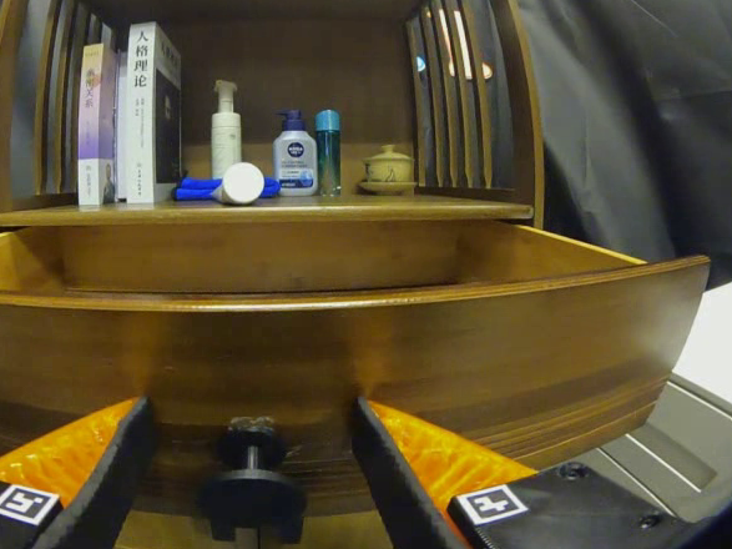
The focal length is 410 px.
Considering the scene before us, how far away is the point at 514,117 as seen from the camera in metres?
0.383

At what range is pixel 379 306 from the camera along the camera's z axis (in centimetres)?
14.6

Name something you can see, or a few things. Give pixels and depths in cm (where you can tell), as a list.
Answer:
- little clay teapot (388, 167): 58.9 cm
- dark round knob (253, 492)
- drawer (253, 346): 13.9 cm
- slim teal bottle (328, 151): 57.5 cm
- white round jar (242, 184): 33.0 cm
- tall white pump bottle (226, 127): 52.3 cm

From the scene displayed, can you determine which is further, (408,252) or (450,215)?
(408,252)

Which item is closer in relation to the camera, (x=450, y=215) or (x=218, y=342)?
(x=218, y=342)

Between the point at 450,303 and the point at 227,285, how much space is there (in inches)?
13.76

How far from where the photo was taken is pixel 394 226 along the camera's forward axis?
472mm

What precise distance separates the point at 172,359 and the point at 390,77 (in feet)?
2.303

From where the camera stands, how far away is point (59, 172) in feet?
1.300

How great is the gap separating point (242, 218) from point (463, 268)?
0.281 meters

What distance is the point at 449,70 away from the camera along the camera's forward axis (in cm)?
52.3

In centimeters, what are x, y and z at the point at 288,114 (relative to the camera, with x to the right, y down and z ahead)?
(-10.2, -26.3, 53.6)

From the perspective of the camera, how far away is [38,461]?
0.077 meters

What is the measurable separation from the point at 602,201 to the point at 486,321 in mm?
1127

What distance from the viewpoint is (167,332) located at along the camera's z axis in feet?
0.425

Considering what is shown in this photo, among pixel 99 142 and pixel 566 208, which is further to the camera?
pixel 566 208

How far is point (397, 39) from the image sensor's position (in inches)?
25.53

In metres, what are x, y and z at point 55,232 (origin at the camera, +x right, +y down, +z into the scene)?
(-0.352, -0.051, 0.369)
